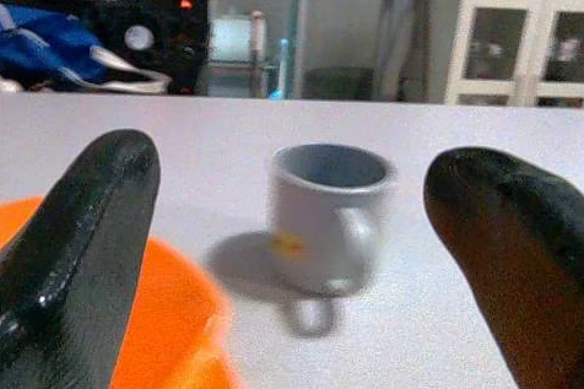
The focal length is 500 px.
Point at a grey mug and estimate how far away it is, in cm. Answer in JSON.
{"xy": [325, 216], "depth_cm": 29.9}
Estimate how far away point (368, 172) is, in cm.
34.8
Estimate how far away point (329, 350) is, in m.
0.277
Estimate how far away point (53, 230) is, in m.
0.064
